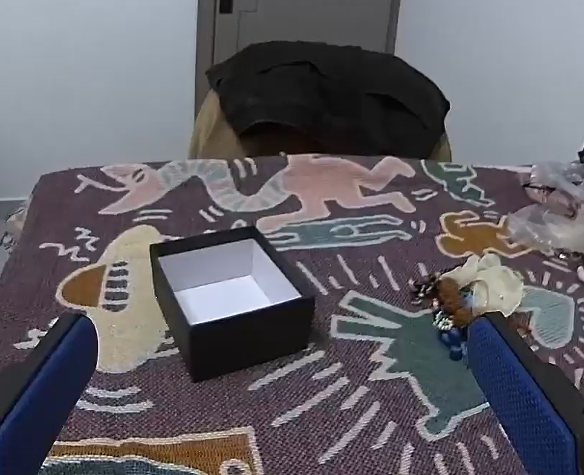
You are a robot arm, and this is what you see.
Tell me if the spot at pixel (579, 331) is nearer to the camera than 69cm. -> Yes
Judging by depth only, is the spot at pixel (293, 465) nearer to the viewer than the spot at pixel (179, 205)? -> Yes
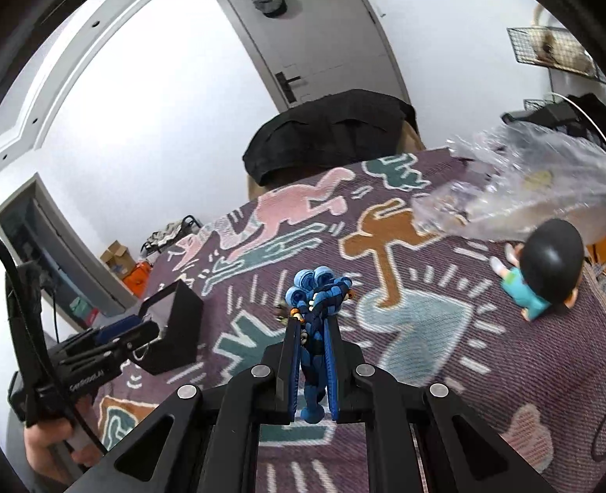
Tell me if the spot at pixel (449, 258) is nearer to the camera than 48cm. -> Yes
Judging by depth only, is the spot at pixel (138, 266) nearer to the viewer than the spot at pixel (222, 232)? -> No
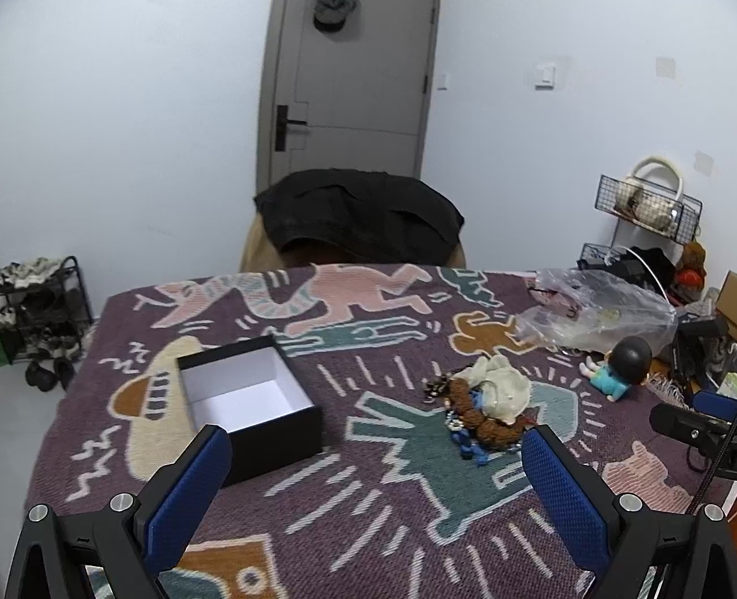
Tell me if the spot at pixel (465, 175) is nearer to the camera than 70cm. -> No
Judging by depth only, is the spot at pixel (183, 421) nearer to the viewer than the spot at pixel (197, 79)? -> Yes
